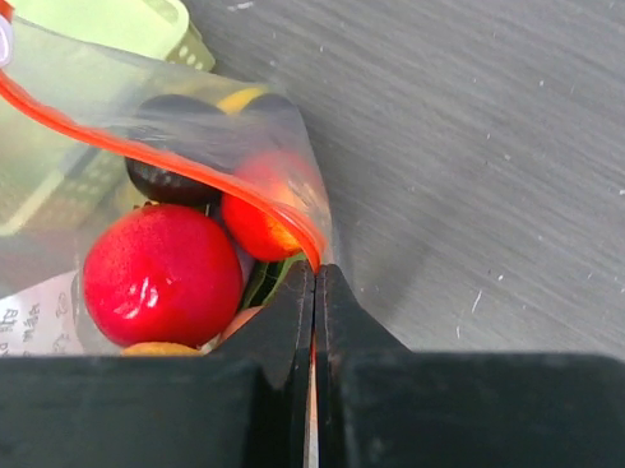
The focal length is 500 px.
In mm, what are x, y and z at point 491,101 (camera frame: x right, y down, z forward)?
(139, -103, 381)

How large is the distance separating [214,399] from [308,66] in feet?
1.325

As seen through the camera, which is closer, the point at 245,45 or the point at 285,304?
the point at 285,304

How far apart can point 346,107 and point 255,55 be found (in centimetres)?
9.2

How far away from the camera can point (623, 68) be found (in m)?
0.366

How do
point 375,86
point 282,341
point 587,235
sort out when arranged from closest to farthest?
point 282,341, point 587,235, point 375,86

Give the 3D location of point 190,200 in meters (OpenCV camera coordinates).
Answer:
(-0.065, -0.018, 0.270)

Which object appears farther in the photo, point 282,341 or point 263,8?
point 263,8

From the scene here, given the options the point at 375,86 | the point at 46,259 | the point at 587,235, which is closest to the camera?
the point at 587,235

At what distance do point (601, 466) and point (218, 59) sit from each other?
438 millimetres

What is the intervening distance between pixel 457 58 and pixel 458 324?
20.8cm

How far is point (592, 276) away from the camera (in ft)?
1.178

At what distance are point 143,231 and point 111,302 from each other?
0.035m

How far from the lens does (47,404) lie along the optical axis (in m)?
0.034

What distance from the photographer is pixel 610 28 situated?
1.213 feet

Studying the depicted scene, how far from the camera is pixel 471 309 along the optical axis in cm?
37.2

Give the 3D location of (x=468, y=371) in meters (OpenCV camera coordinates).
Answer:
(0.011, 0.009, 0.035)

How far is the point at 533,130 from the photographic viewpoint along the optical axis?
0.374m

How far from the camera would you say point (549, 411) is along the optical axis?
3.3 centimetres

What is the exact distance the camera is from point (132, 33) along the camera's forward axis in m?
0.439

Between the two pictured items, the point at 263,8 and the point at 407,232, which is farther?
the point at 263,8

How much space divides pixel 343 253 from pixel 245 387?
353 mm

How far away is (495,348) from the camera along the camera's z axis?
36.7 centimetres
